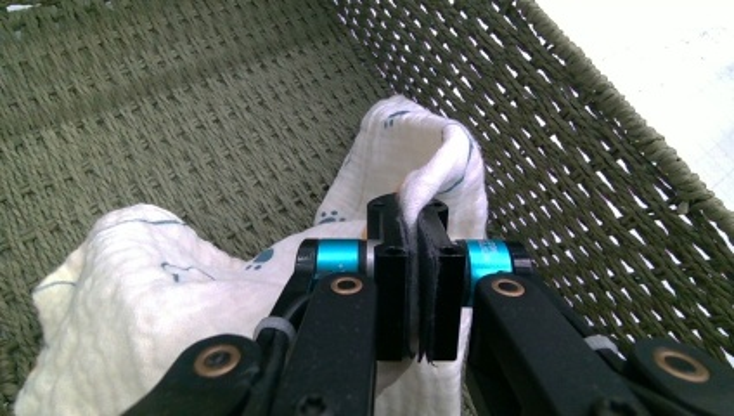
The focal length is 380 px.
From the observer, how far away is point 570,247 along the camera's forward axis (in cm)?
19.4

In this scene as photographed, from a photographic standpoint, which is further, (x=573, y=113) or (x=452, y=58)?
(x=452, y=58)

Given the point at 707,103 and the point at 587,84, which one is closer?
the point at 587,84

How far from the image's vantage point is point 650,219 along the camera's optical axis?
0.15 m

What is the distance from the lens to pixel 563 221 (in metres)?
0.19

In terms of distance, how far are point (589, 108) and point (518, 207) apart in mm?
71

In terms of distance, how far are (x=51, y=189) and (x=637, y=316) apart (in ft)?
1.00

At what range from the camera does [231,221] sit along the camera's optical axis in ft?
0.69

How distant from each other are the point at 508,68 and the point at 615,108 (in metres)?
0.05

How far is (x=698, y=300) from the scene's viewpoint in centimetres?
15.2

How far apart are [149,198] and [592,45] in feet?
1.27

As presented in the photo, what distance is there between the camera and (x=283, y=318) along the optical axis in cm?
6.8

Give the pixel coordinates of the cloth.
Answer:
(433, 165)

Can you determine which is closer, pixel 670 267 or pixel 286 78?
pixel 670 267

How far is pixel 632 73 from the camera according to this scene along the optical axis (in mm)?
346

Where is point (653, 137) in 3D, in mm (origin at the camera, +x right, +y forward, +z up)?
(107, 139, 26)

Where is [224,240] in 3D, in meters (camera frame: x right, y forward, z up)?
(-0.078, 0.204, -0.017)

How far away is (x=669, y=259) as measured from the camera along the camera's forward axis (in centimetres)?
15.4
